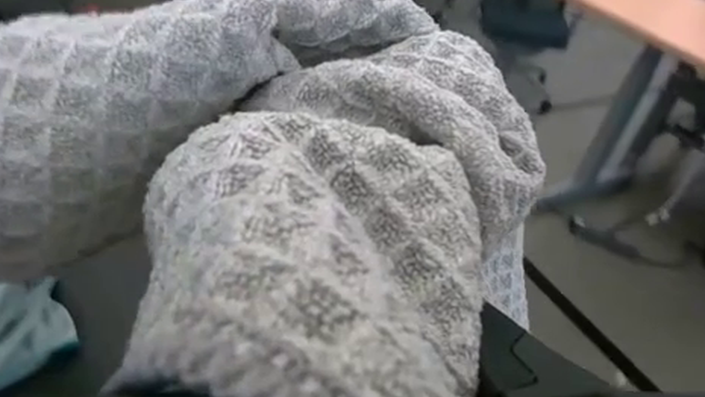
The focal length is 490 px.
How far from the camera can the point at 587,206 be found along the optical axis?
2.387 metres

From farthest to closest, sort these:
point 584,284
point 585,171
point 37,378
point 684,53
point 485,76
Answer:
1. point 585,171
2. point 584,284
3. point 684,53
4. point 37,378
5. point 485,76

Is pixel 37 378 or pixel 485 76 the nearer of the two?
pixel 485 76

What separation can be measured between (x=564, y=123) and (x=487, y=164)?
3.268 m

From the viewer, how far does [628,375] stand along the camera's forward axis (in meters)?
1.660

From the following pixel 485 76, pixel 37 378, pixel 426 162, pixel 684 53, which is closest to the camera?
pixel 426 162

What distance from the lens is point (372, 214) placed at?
0.245ft

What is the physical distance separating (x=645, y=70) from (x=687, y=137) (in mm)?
885

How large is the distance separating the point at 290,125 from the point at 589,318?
203.5 cm

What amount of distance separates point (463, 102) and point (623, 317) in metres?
2.106

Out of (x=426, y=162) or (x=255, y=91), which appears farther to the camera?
(x=255, y=91)

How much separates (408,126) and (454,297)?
0.111ft

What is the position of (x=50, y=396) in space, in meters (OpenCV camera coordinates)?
(-0.289, 0.190, 0.472)

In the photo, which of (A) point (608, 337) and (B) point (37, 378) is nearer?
(B) point (37, 378)

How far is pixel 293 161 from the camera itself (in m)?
0.075

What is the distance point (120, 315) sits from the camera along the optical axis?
1.804 ft

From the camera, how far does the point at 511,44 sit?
9.627ft

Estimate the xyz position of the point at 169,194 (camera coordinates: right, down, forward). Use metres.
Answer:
(-0.030, -0.001, 0.081)

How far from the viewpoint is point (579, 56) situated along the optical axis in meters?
3.907

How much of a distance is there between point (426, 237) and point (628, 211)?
106.16 inches

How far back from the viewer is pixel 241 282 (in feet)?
0.199

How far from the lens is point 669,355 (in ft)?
5.732

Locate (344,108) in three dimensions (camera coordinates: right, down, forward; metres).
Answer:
(-0.001, -0.017, 0.094)
